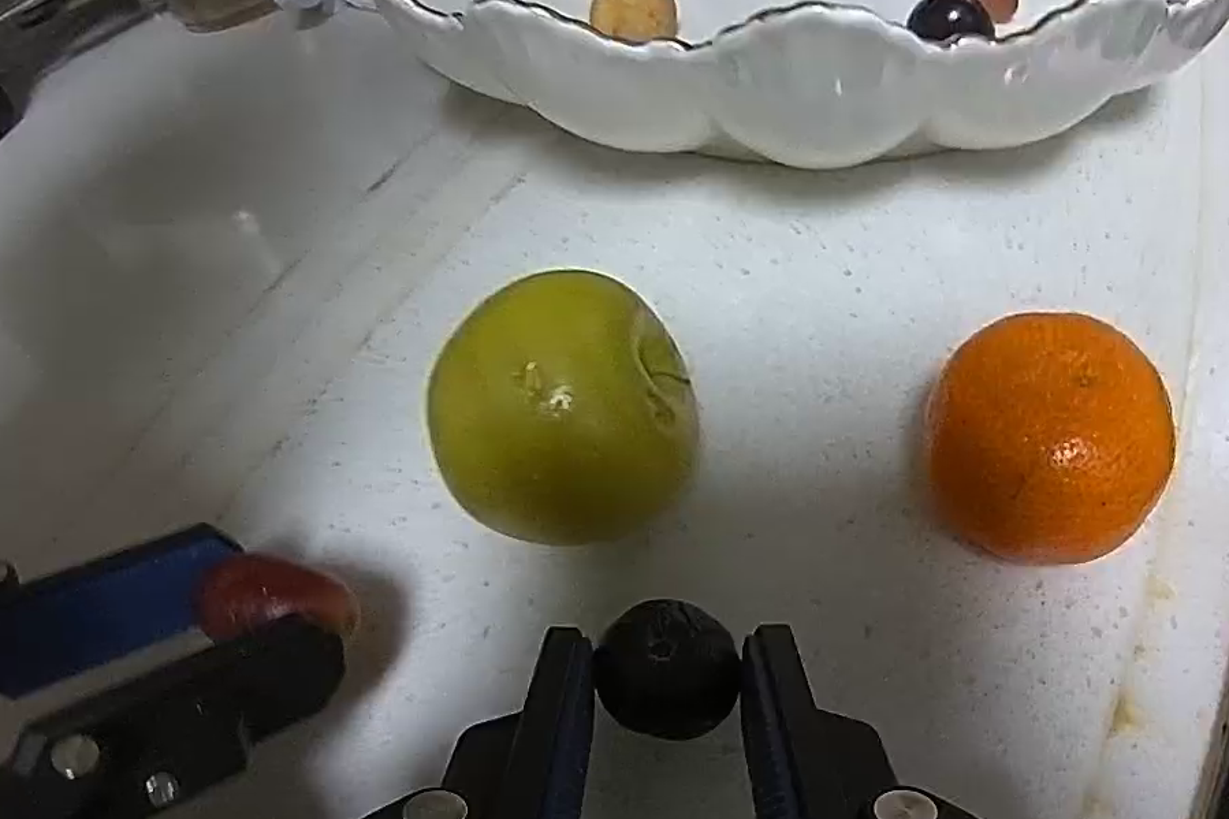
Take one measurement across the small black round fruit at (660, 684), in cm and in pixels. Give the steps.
Physical size ≈ 2.1 cm
Edge pixels: (638, 730), (699, 608)
Size in pixels = √((699 − 638)² + (730 − 608)²) = 136 px
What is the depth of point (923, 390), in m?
0.169
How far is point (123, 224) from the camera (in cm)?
27.9
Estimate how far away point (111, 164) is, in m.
0.320
